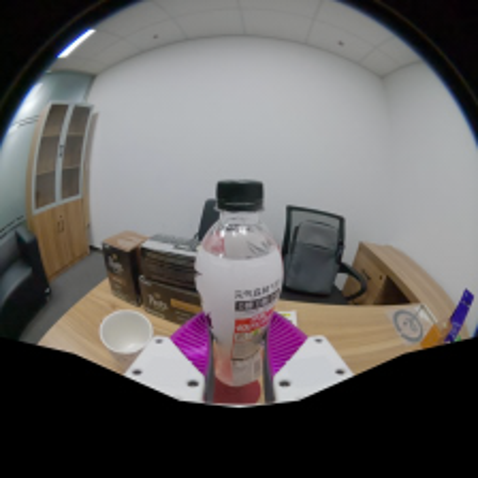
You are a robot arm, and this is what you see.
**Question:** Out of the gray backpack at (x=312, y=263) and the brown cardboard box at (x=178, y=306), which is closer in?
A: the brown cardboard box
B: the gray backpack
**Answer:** A

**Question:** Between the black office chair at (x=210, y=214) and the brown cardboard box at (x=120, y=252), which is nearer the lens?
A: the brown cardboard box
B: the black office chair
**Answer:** A

